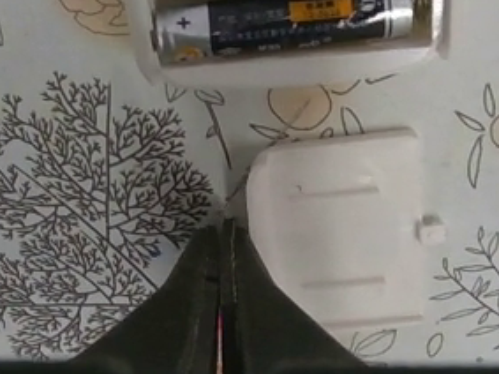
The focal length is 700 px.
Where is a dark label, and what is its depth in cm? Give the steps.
Pixel: (275, 22)
Edge pixels: (210, 30), (396, 7)
Apparent size = √((396 - 210)² + (30 - 7)²) = 187 px
Real size ≈ 3.0 cm
Distance from the camera = focal length · real size / apparent size = 700 · 3.0 / 187 = 11.2 cm
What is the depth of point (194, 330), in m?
0.089
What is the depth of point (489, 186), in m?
0.141
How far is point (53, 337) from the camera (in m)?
0.168
